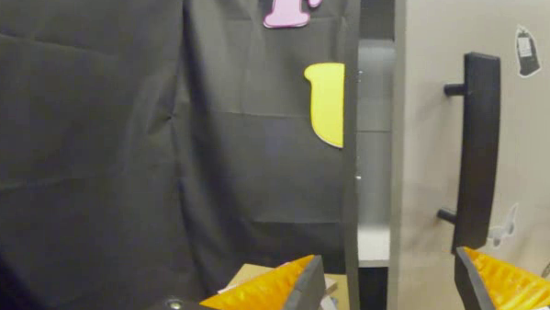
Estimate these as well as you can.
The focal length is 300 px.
Camera distance of the spot at x=272, y=166 (cm)? Digits only.
98.8

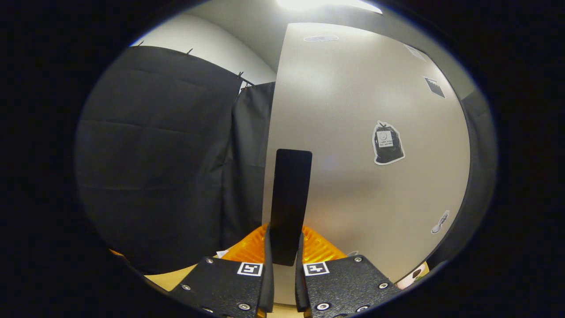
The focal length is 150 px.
Camera distance of the spot at x=376, y=108 (cm)? Digits only.
14.2

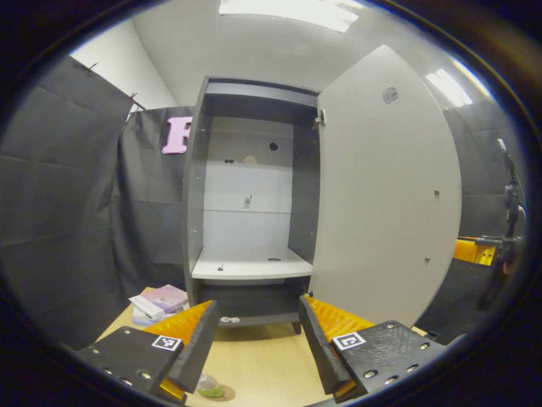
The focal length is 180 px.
Camera distance of the spot at x=124, y=223 (cm)? Digits only.
81.8

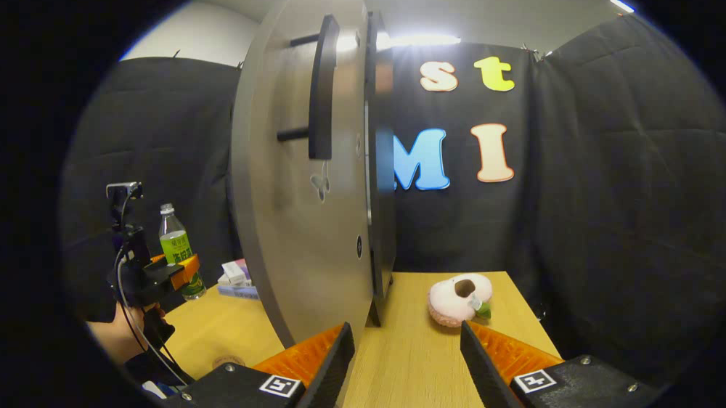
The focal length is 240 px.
Camera distance of the spot at x=464, y=132 (cm)? Digits only.
91.4

